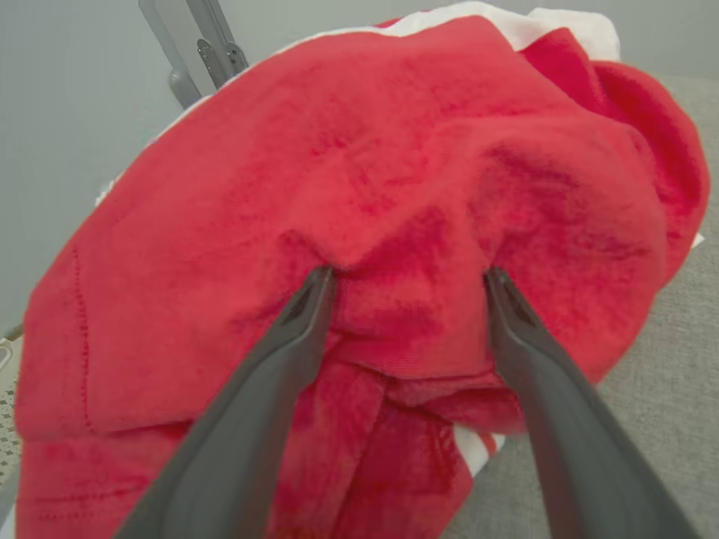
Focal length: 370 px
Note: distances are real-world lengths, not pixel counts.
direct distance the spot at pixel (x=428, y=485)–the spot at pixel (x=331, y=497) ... 1.1 in
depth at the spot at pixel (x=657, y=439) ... 4.2 in
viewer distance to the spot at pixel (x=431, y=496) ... 4.0 in
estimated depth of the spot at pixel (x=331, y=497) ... 4.0 in
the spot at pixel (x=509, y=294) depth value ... 3.7 in
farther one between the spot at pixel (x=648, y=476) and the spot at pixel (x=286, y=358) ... the spot at pixel (x=286, y=358)
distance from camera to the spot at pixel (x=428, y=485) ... 4.1 in
